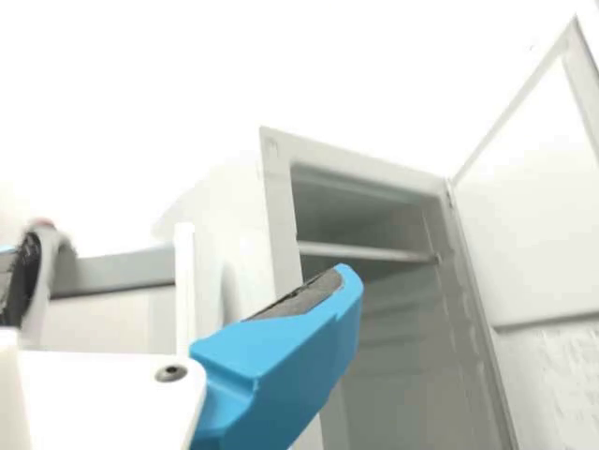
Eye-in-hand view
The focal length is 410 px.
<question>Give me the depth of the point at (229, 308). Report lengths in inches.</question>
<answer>16.4 in</answer>
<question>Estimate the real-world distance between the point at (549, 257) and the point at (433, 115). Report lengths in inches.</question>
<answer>10.8 in</answer>
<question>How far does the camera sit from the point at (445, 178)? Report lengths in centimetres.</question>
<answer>56.5 cm</answer>
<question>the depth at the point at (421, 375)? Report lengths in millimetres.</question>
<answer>573 mm</answer>
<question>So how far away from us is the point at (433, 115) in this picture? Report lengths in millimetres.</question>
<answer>579 mm</answer>
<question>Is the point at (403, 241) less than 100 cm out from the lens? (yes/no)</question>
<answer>yes</answer>
